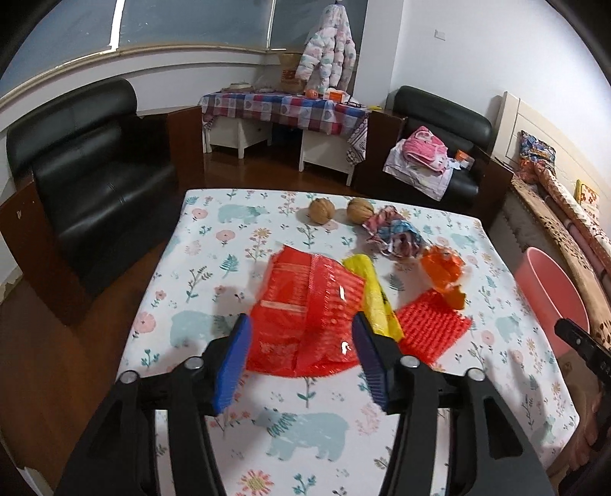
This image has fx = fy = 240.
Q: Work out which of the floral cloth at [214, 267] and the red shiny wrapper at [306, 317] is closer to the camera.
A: The red shiny wrapper
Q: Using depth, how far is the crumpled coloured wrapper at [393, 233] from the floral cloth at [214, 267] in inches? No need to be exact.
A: 8 inches
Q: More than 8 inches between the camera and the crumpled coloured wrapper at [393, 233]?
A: Yes
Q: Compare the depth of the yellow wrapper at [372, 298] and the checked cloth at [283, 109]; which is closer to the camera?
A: The yellow wrapper
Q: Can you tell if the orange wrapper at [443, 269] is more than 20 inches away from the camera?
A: No
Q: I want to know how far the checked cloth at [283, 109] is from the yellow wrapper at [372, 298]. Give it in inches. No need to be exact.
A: 58 inches
